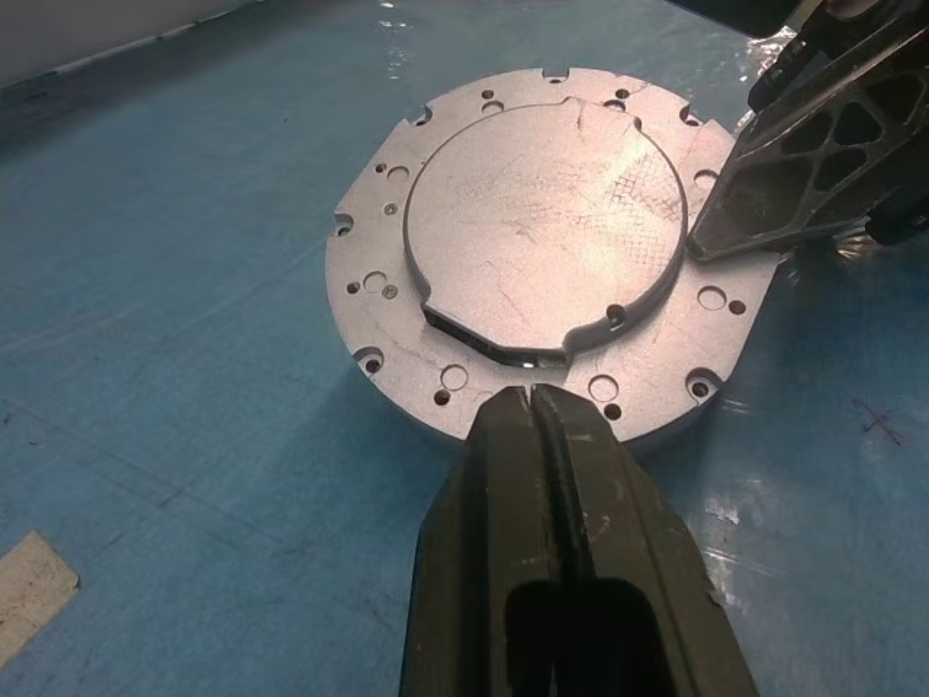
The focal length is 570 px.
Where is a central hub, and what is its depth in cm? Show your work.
Location: (546, 221)
Endpoints: (423, 297), (667, 161)
Apparent span = sqrt((667 - 423)**2 + (297 - 161)**2) = 279 px
True span ~ 5.8 cm
Depth = focal length * true span / apparent span = 570 * 5.8 / 279 = 11.8 cm
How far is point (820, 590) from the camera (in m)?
0.103
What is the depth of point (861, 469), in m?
0.119
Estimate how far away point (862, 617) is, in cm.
9.9
